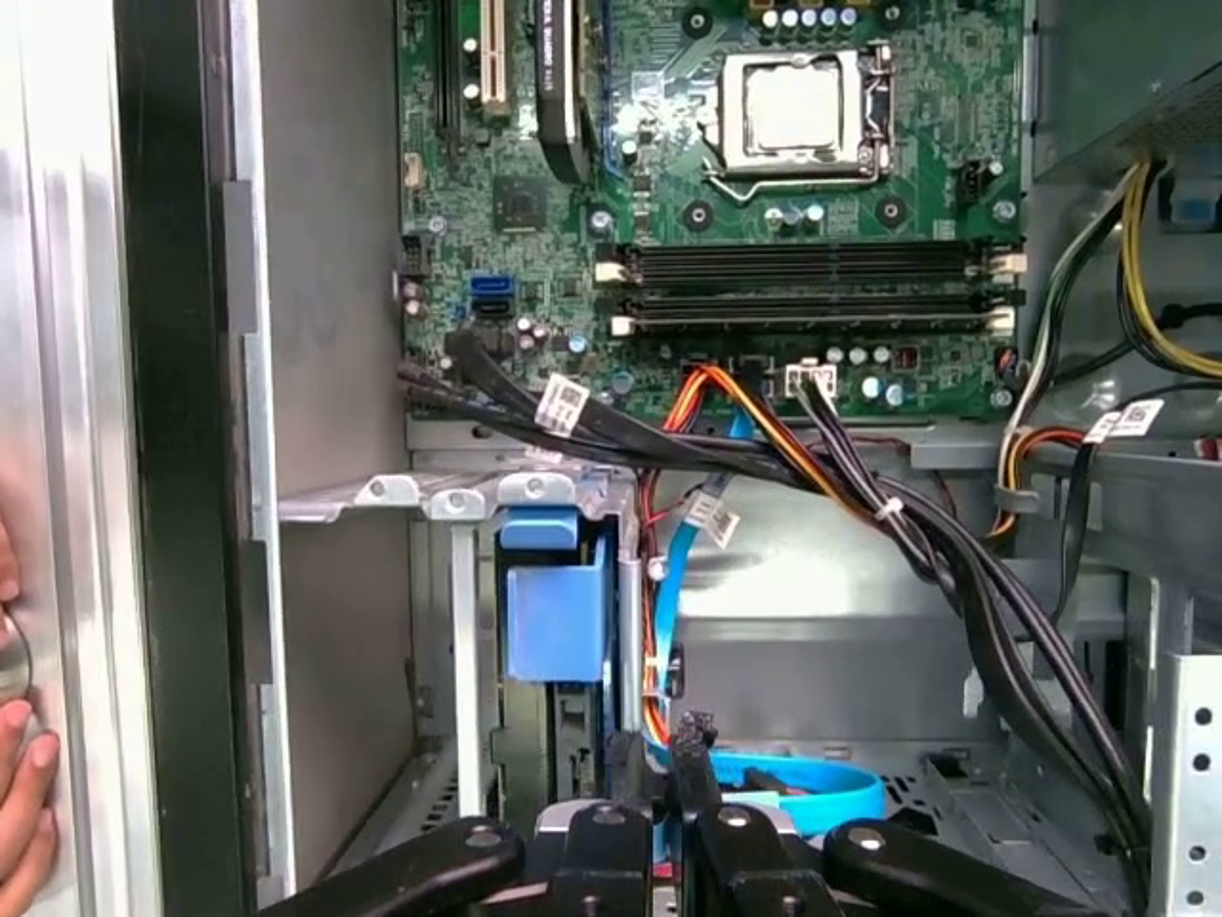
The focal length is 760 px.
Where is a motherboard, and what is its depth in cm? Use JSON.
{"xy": [770, 190], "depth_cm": 29.8}
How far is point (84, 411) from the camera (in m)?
0.342
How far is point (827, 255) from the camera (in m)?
0.292
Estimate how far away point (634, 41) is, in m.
0.298
